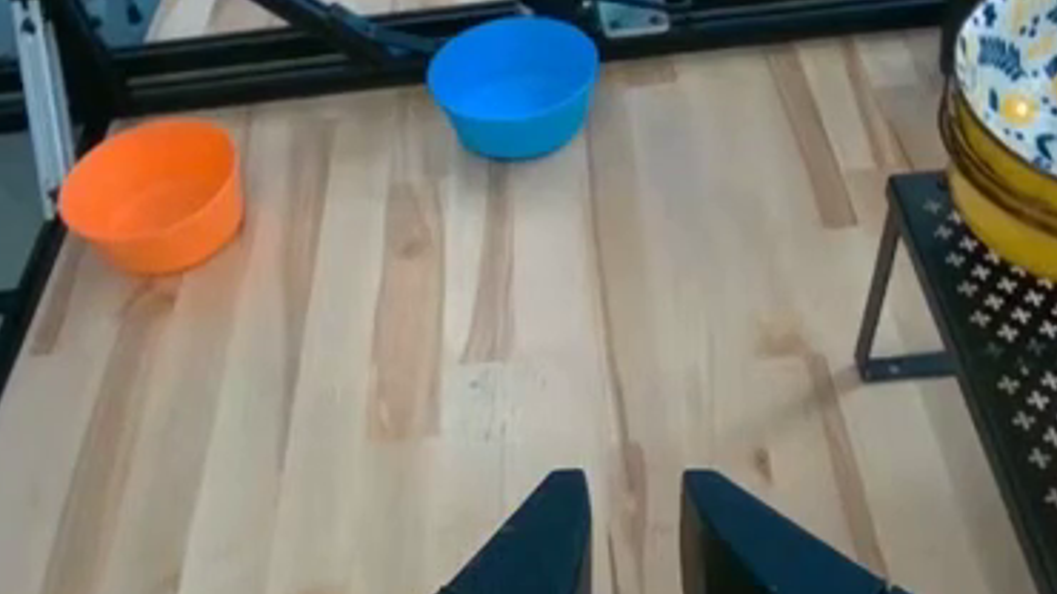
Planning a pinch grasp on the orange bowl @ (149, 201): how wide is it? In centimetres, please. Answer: Just about 11.9 cm.
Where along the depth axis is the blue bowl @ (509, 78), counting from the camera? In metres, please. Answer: Somewhere near 0.689 m.
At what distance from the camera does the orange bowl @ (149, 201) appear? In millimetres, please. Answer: I'd say 644 mm.
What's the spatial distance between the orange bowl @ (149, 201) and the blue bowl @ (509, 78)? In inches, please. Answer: It's about 10.6 in.
